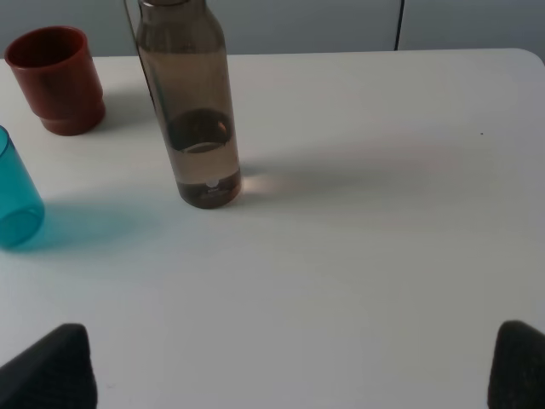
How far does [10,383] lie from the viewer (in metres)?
0.093

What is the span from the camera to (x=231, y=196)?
0.477 m

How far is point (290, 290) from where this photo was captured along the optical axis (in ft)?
1.367

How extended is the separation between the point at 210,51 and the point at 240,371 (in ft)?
0.749

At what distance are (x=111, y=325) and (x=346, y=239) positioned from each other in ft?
0.667

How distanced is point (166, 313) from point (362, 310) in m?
0.152

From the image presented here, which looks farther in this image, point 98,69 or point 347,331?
point 98,69

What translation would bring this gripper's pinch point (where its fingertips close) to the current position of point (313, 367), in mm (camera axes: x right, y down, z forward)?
(26, 87, 255)

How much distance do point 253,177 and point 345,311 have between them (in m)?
0.165

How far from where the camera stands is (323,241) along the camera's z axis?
44.8 cm

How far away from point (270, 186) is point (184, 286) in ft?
0.427

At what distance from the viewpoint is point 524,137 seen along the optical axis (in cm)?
53.2

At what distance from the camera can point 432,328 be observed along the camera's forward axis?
0.393 m

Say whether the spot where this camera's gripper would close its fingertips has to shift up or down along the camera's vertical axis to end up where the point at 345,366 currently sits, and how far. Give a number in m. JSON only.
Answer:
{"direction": "down", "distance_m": 0.086}

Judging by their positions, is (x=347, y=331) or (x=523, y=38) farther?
(x=523, y=38)

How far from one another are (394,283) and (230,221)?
5.96 inches

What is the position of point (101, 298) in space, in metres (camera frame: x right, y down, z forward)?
(-0.138, 0.074, 0.416)

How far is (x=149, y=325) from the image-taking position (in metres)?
0.399

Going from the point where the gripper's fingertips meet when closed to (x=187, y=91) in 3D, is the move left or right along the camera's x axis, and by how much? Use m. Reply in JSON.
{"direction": "left", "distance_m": 0.066}

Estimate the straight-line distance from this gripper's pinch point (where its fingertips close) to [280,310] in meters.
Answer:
0.290

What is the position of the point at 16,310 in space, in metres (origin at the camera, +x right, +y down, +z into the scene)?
(-0.203, 0.083, 0.412)

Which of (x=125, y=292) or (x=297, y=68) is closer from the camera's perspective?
(x=125, y=292)

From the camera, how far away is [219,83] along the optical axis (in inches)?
15.25

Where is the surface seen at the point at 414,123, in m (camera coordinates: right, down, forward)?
(0.147, -0.086, 0.549)

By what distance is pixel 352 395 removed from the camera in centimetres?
36.1
